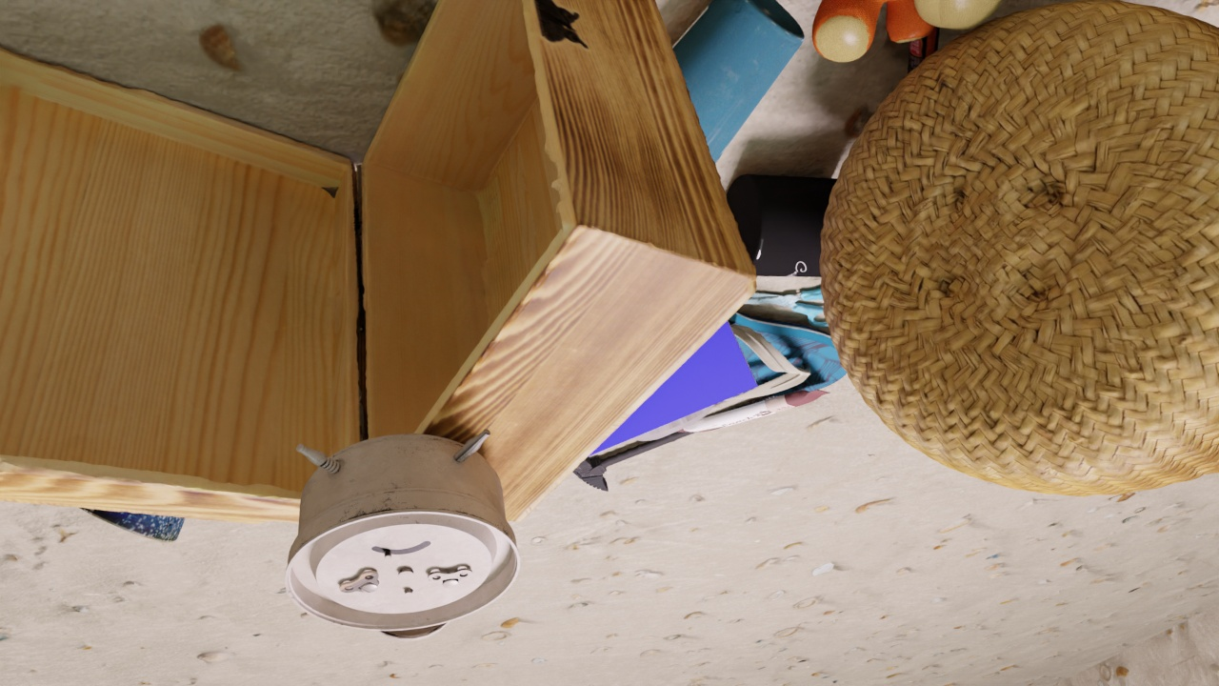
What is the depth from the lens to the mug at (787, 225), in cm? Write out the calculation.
Opposite edges: (726, 194), (829, 194)
Physical span across the line of sight ≈ 8.4 cm
Apparent span = 829 − 726 = 103 px
Focal length ≈ 870 px
Distance from the camera = focal length × physical span / apparent span = 870 × 8.4 / 103 = 71.0 cm
